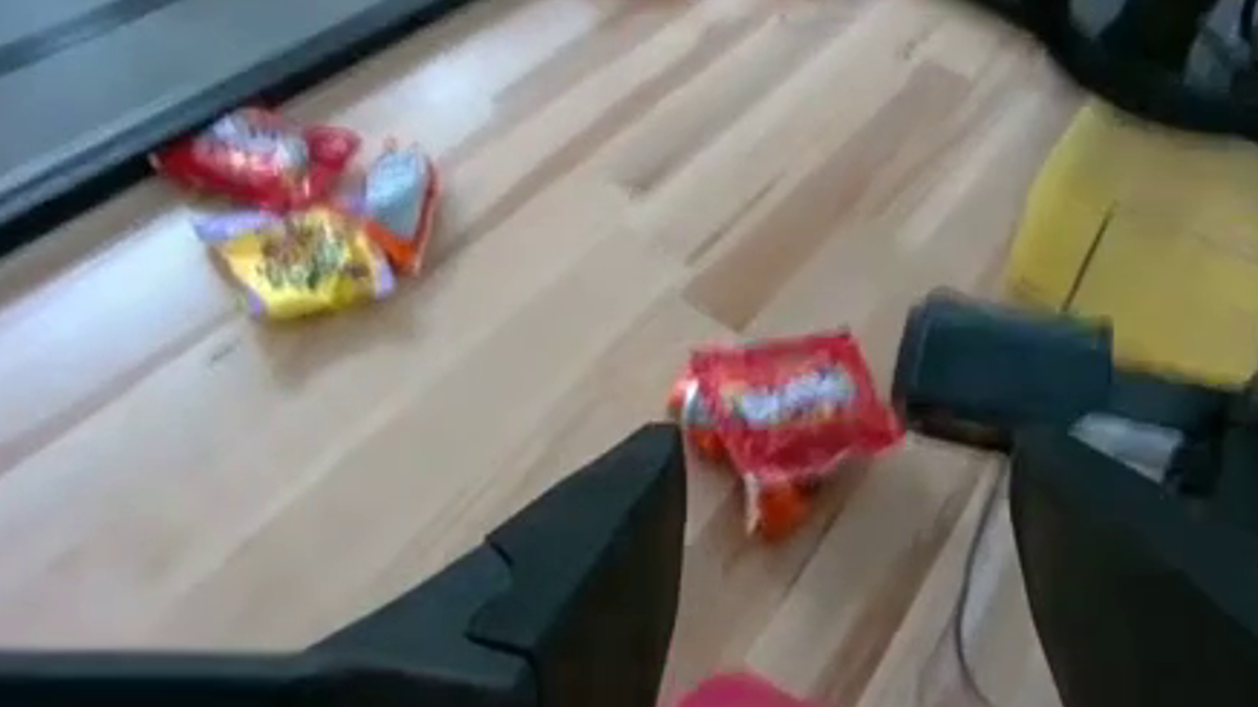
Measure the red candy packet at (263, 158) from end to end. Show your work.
Real size: about 7.6 cm
Endpoints: (186, 139), (340, 178)
Size in pixels = sqrt((340 - 186)^2 + (178 - 139)^2) = 159 px
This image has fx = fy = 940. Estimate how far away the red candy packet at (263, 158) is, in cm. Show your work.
Depth = focal length * real size / size in pixels = 940 * 7.6 / 159 = 44.9 cm
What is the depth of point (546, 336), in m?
0.44
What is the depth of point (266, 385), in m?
0.39
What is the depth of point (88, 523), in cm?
34.2
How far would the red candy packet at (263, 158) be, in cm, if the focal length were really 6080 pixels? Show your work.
Depth = focal length * real size / size in pixels = 6080 * 7.6 / 159 = 290.6 cm
